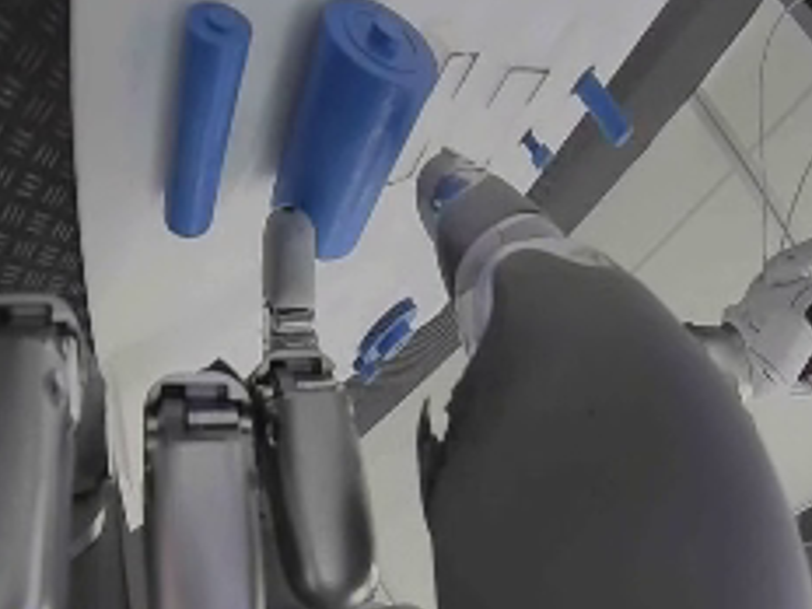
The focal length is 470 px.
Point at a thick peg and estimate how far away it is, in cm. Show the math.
Position in the image: (348, 120)
Edges: (294, 102), (397, 154)
Span in the image = sqrt((397 - 294)^2 + (154 - 102)^2) = 115 px
Real span: about 3.0 cm
Depth = focal length * real span / span in the image = 470 * 3.0 / 115 = 12.3 cm
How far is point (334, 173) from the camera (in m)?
0.124
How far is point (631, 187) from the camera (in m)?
1.348
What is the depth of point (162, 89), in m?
0.097
